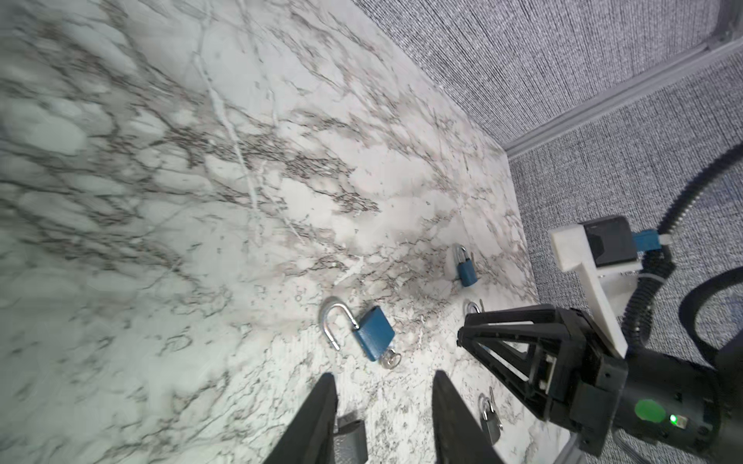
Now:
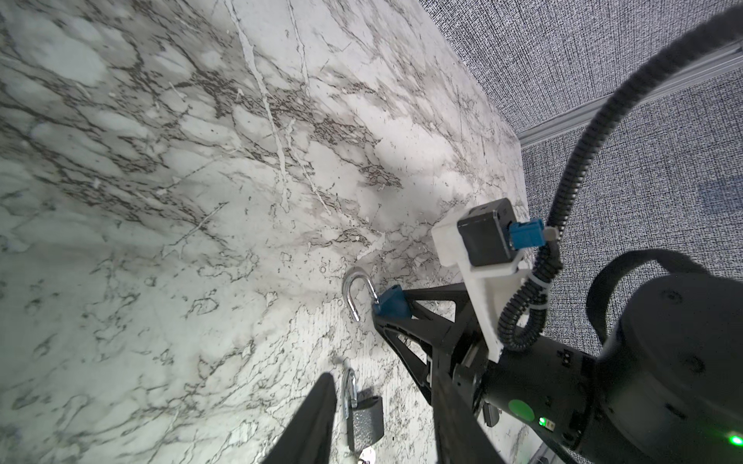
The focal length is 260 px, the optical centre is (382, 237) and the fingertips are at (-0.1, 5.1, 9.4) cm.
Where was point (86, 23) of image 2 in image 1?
[68, 102]
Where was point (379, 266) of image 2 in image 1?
[358, 290]
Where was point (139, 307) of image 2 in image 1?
[114, 349]
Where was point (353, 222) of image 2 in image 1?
[329, 250]
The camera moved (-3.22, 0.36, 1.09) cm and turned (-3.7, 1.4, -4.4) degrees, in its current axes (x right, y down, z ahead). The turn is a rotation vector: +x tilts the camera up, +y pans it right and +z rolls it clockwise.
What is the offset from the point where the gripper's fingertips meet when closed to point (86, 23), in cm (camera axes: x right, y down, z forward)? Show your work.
Match in image 1: (68, 102)
Lens distortion: small
Corrected for the turn = (68, 102) rotated by (3.7, -1.4, 4.4) degrees = (51, 49)
Parallax in x = 51 - 86 = -35 px
Pixels from centre = 51 - 382 = -331 px
Depth = (focal length * move right - pixels from centre * move ahead) / parallax = (260 * (-3.22) - (-331) * 1.09) / (-35) = (-837.2 - (-360.79)) / (-35) = -476.41 / (-35) = 13.6 cm
Right of the camera: about -15.4 cm
Down from the camera: about -10.4 cm
From the fingertips = (right, down, depth) - fingertips = (-15.4, -10.4, 13.6) - (-0.1, 5.1, 9.4) = (-15.3, -15.5, 4.2) cm
Is that point where the fingertips would close? no
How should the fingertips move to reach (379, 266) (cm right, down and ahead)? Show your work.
Match in image 1: (358, 290)
Lens distortion: small
Corrected for the turn = (358, 290) rotated by (3.7, -1.4, 4.4) degrees = (349, 271)
Parallax in x = 349 - 379 = -30 px
Pixels from centre = 349 - 382 = -33 px
Depth = (focal length * move right - pixels from centre * move ahead) / parallax = (260 * (-3.22) - (-33) * 1.09) / (-30) = (-837.2 - (-35.97)) / (-30) = -801.23 / (-30) = 26.7 cm
Right of the camera: about -0.3 cm
Down from the camera: about 2.8 cm
From the fingertips = (right, down, depth) - fingertips = (-0.3, 2.8, 26.7) - (-0.1, 5.1, 9.4) = (-0.2, -2.3, 17.3) cm
Is that point where the fingertips would close? no
